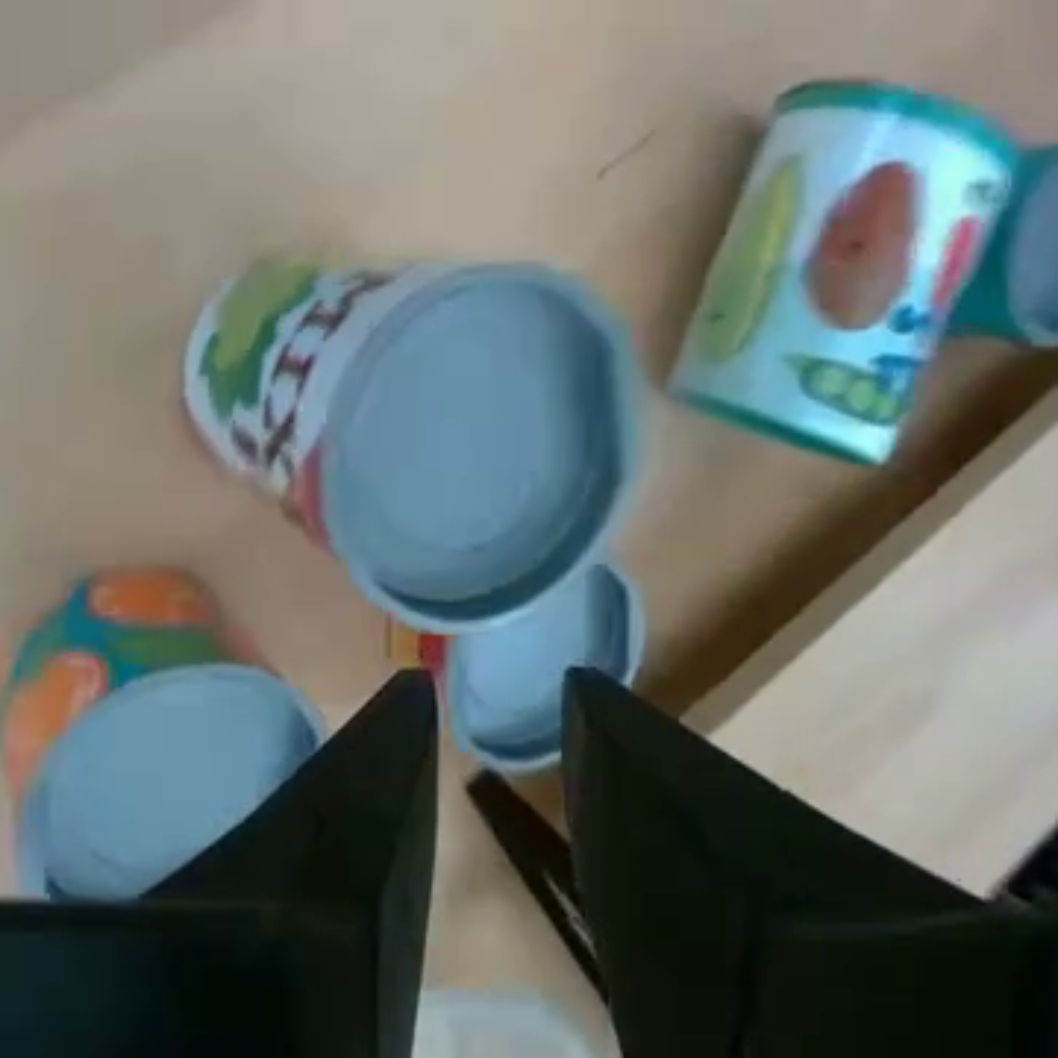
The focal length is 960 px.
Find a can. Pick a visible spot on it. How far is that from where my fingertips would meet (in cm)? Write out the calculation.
Where the fingertips would meet: at (493, 705), depth: about 11.0 cm
Can: at (877, 186), depth: about 22.9 cm
Forward = object depth - fingertip depth = 22.9 - 11.0 = 11.9 cm
Right of the fingertips: about 10.4 cm
Down from the fingertips: about -10.5 cm
Distance = sqrt(forward^2 + right^2 + down^2) = sqrt(11.9^2 + 10.4^2 + (-10.5)^2) = 19.0 cm
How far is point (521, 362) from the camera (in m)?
0.17
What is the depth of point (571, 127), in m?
0.25
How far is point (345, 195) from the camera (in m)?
0.22
